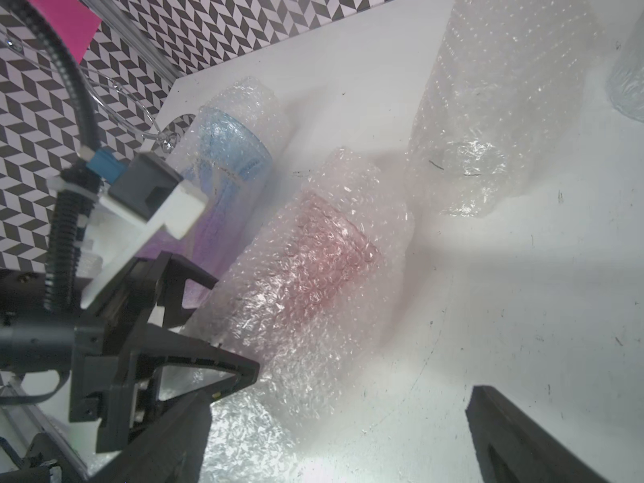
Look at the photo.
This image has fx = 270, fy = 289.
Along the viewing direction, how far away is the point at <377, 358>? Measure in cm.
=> The point at <377, 358> sits about 22.5 cm away.
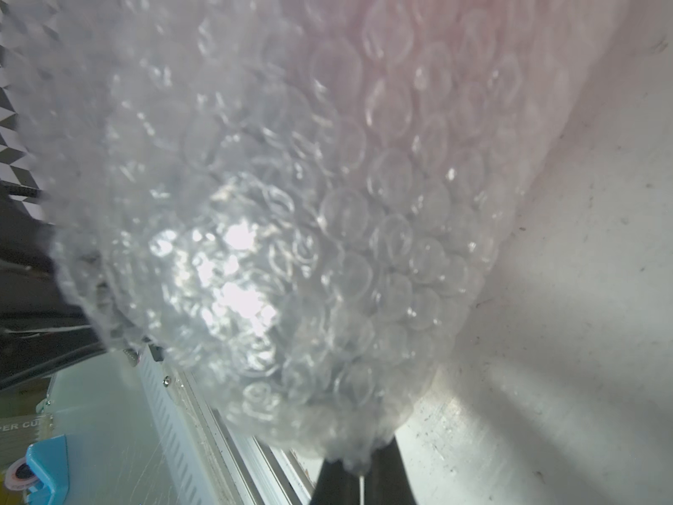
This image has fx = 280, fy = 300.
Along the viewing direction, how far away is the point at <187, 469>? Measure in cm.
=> The point at <187, 469> sits about 23.0 cm away.
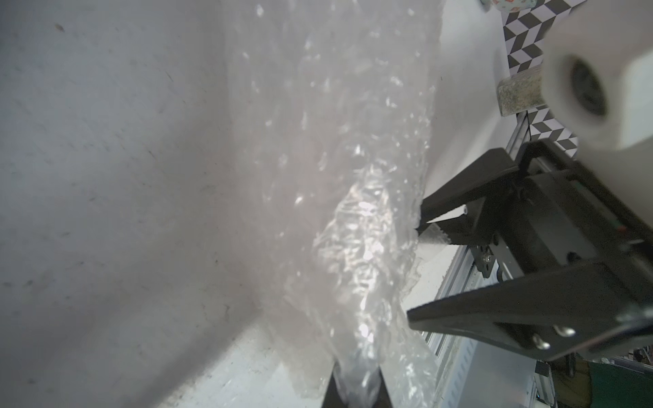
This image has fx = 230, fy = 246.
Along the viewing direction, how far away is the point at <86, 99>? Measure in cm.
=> The point at <86, 99> sits about 7.8 cm away.
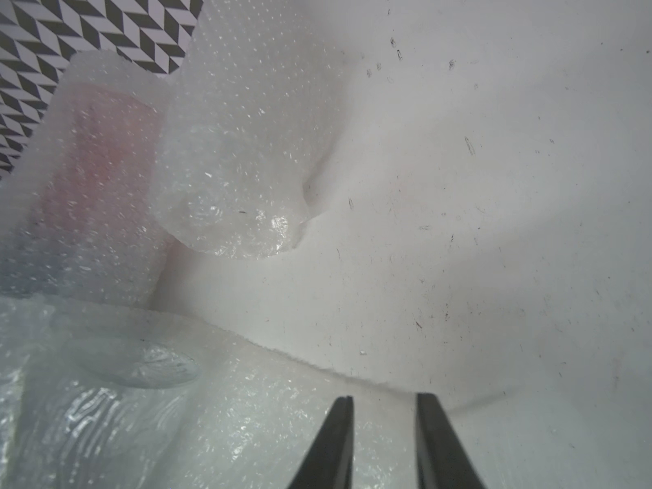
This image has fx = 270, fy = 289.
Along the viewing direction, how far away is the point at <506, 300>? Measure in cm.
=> The point at <506, 300> sits about 14.5 cm away.
